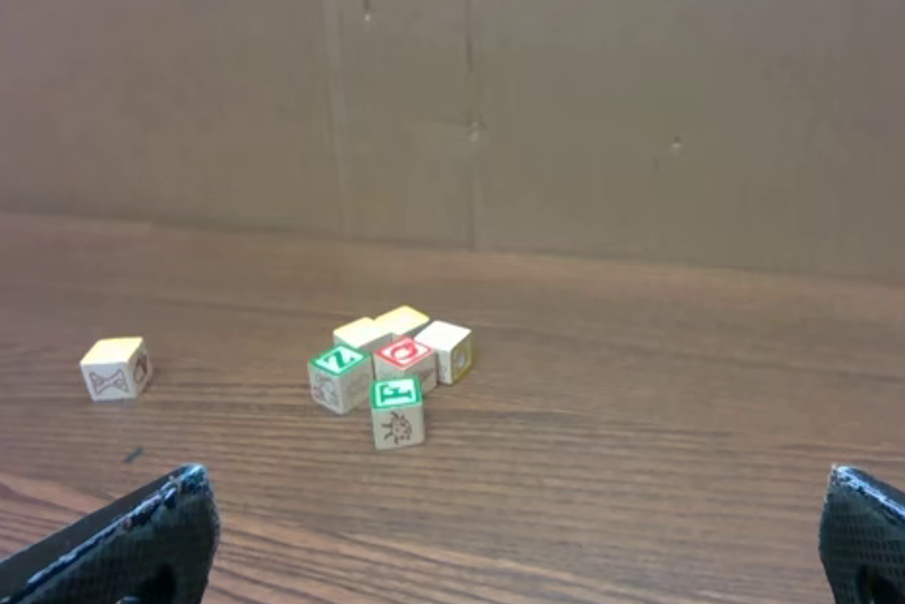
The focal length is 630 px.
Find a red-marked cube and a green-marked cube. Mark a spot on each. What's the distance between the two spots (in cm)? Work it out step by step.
Red-marked cube: at (407, 359), depth ≈ 41.6 cm
Green-marked cube: at (341, 368), depth ≈ 40.4 cm
Gap across the image ≈ 4.1 cm
Depth gap = 41.6 - 40.4 = 1.2 cm
Straight-line distance = √(gap across the image² + depth gap²) = √(4.1² + 1.2²) = 4.3 cm
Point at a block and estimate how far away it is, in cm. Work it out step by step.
Location: (118, 370)
Opposite edges: (114, 340), (119, 398)
Size in the image = √((119 - 114)² + (398 - 340)²) = 58 px
Physical size ≈ 3.9 cm
Distance from the camera = focal length × physical size / size in the image = 630 × 3.9 / 58 = 42.4 cm
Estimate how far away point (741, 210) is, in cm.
58.7
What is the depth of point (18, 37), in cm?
68.2
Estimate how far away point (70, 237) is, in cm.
68.3
